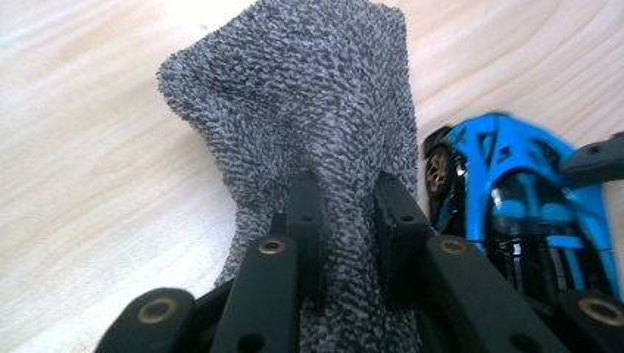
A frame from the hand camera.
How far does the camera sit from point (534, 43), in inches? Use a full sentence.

Point (534, 43) is at a depth of 7.3 inches.

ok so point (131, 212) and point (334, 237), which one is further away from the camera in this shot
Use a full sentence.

Ranking point (131, 212) and point (334, 237) by depth, the farther comes out as point (131, 212).

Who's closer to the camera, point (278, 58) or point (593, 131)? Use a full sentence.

Between point (278, 58) and point (593, 131), the one that comes first in depth is point (278, 58).

